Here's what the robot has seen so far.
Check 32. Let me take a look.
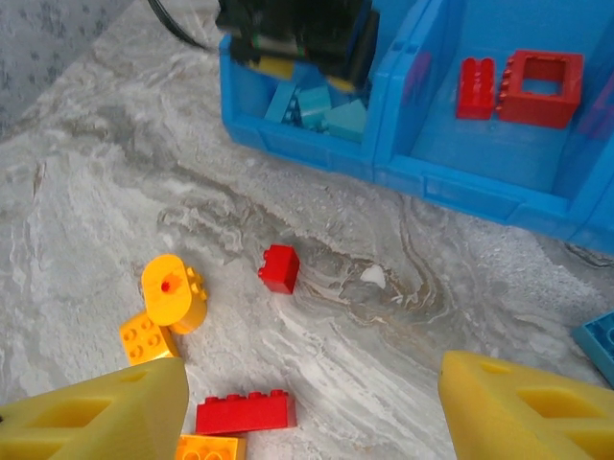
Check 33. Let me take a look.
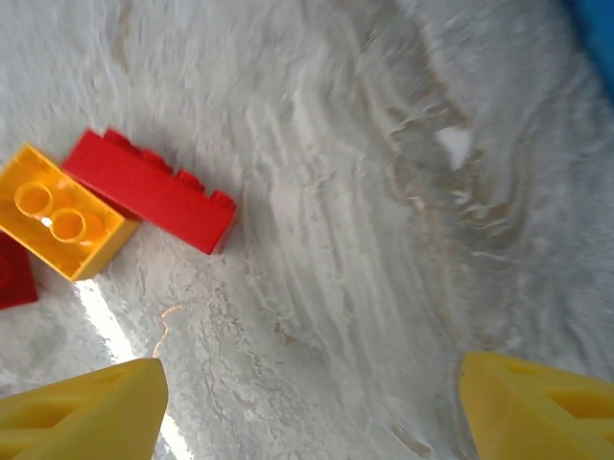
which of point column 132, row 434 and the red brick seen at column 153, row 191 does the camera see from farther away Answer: red brick seen at column 153, row 191
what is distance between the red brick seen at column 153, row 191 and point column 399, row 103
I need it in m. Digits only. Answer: 0.124
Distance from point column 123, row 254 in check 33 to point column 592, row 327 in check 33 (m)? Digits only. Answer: 0.236
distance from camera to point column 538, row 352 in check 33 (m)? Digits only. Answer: 0.189
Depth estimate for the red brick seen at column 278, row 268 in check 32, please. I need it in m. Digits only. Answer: 0.296
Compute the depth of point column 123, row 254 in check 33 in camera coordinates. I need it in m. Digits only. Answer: 0.167
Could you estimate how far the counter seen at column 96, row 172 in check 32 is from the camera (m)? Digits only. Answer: 0.427
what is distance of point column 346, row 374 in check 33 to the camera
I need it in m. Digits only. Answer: 0.177
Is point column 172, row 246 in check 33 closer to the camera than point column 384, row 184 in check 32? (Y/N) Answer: Y
